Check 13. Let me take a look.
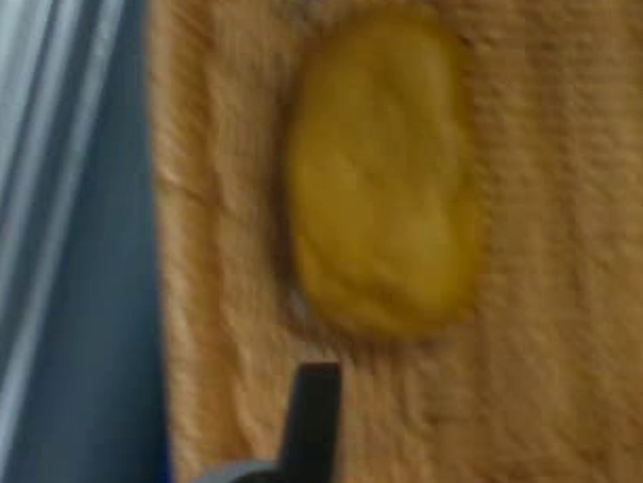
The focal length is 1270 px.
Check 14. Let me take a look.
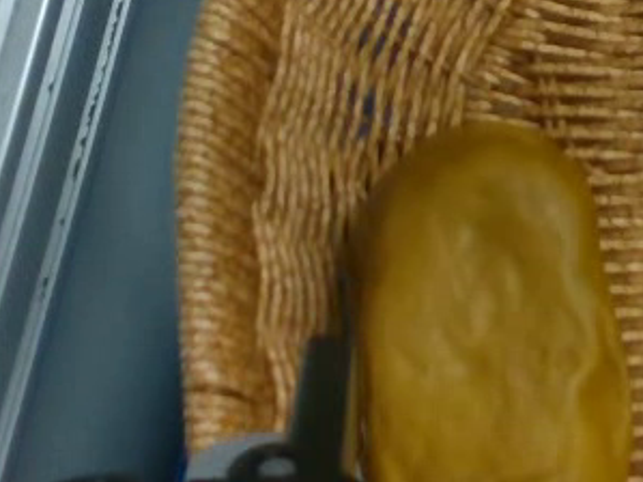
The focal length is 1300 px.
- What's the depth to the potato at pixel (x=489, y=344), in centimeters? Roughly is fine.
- approximately 26 centimeters
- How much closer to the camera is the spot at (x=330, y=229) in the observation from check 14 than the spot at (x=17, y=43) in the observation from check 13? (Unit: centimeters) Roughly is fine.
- 22 centimeters
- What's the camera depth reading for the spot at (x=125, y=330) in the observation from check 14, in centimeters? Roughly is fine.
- approximately 50 centimeters
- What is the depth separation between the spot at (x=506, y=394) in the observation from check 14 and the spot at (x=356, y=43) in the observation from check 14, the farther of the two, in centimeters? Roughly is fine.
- approximately 5 centimeters
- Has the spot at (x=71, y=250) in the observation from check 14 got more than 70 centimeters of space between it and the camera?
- no
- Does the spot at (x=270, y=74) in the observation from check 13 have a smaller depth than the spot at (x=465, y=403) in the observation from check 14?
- no
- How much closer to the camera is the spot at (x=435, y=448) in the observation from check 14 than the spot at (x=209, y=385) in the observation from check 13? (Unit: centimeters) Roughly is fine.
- 9 centimeters
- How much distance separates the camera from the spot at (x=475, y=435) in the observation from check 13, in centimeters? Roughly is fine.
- approximately 37 centimeters
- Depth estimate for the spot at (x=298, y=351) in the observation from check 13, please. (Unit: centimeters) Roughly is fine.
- approximately 37 centimeters
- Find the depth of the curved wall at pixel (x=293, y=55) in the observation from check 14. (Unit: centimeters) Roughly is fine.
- approximately 28 centimeters
